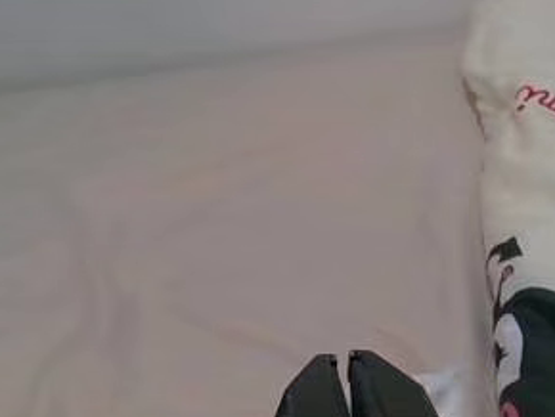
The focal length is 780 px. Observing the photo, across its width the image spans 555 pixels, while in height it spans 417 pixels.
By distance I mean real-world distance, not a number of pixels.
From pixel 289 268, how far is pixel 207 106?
0.321 metres

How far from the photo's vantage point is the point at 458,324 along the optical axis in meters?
0.538

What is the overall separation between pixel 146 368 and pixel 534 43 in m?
0.463

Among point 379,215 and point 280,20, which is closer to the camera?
point 379,215

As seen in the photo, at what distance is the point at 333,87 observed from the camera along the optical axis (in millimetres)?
868

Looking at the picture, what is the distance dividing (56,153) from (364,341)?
48.4 centimetres

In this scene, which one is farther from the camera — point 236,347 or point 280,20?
point 280,20

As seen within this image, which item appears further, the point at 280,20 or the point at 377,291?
the point at 280,20

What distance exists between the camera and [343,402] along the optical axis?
9.2 cm

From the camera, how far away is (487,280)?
542 millimetres

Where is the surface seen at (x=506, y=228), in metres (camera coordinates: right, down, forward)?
(0.158, 0.015, 0.543)

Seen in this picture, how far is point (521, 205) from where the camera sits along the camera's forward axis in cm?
55.4

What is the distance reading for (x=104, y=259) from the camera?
0.712 metres

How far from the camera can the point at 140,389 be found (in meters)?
0.563

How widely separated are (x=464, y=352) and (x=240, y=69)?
0.534m

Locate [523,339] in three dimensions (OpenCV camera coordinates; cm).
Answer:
(14.6, 7.8, 45.8)

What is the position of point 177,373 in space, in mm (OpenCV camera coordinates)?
(-74, 123, 568)

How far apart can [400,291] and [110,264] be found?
274 millimetres

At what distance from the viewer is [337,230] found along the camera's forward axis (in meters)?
0.663

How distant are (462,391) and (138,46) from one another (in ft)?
2.188

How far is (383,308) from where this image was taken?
571mm
